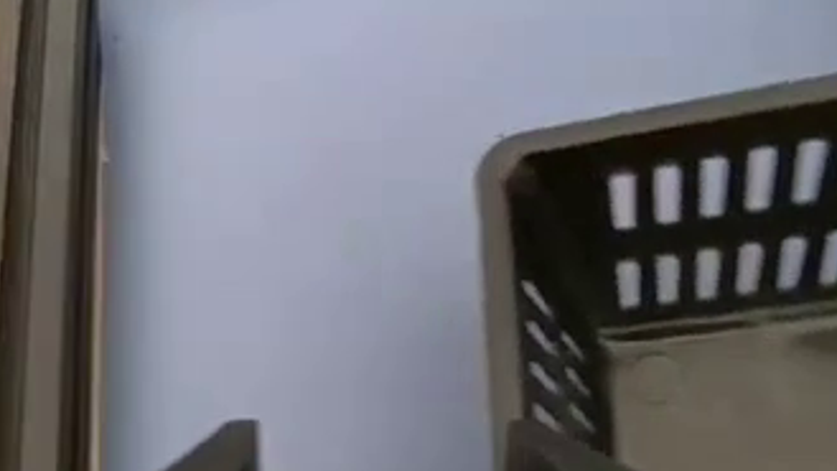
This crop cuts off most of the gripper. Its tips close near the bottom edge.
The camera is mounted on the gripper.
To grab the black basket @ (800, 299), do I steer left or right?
Right

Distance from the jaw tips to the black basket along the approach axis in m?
About 0.054 meters

